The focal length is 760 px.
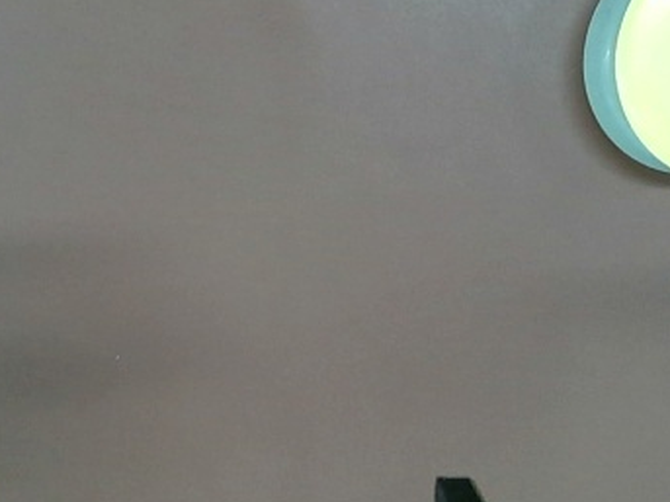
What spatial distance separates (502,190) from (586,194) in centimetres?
6.7

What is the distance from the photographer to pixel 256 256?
0.59 m

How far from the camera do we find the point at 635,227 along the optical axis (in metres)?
0.62

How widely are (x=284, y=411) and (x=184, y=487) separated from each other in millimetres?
105

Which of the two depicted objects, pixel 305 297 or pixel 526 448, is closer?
pixel 305 297

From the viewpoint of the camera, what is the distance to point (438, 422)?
0.64 metres

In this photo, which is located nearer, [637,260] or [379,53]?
[379,53]

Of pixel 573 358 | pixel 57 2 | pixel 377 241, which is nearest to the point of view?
pixel 57 2

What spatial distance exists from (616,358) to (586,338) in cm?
3.1

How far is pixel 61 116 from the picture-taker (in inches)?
21.55

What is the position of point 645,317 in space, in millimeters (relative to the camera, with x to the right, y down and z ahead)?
(249, 53, 640)

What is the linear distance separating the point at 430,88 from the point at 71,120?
273 millimetres

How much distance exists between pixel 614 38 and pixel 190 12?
12.07 inches

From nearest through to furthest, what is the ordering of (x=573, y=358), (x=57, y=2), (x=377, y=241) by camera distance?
(x=57, y=2)
(x=377, y=241)
(x=573, y=358)

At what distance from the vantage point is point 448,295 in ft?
2.02

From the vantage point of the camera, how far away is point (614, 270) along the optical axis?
0.63 metres

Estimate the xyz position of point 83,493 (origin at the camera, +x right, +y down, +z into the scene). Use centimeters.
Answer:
(-20.7, 19.9, 61.5)

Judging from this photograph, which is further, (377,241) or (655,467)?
(655,467)

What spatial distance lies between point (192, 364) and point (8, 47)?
28.1cm

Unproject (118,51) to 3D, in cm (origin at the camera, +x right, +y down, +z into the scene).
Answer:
(-16.1, -14.8, 54.2)

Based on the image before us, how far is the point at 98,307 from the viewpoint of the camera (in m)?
0.58

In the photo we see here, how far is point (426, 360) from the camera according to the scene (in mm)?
625

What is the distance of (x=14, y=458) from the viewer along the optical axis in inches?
23.68
